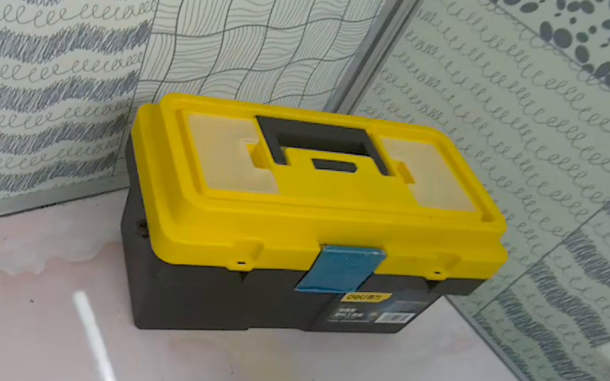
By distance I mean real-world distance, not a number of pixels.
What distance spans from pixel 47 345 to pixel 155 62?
31.7cm

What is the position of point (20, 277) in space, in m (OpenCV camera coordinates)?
(-0.288, 0.081, 0.490)

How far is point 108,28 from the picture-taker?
1.717 ft

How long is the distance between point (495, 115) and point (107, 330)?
55.5 centimetres

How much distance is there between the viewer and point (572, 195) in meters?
0.755

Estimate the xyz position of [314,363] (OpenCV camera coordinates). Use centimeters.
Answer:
(0.8, 17.8, 60.3)

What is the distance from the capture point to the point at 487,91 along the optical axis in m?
0.800

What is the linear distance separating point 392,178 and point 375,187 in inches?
1.21

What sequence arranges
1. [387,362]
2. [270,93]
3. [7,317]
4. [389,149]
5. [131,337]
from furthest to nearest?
1. [270,93]
2. [387,362]
3. [389,149]
4. [131,337]
5. [7,317]

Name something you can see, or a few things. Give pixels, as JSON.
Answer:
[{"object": "long pale lace", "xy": [107, 370]}]

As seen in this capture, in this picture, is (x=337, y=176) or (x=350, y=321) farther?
(x=350, y=321)

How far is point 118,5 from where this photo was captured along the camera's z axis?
0.516 m

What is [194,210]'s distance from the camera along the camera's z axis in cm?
42.0

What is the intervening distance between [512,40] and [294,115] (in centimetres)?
32.8

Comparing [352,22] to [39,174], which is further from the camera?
[352,22]

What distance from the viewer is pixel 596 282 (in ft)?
2.463

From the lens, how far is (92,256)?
553 millimetres

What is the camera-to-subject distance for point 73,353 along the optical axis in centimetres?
46.5
